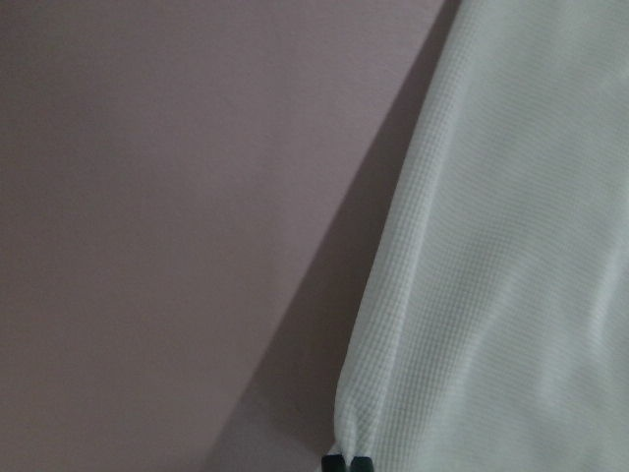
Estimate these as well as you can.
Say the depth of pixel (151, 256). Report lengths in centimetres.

16.5 centimetres

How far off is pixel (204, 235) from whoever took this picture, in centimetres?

17.0 centimetres

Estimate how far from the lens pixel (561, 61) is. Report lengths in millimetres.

211 millimetres

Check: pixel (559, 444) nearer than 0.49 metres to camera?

Yes

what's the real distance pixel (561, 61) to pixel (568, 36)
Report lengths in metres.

0.012 metres

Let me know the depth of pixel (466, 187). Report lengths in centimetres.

20.0 centimetres

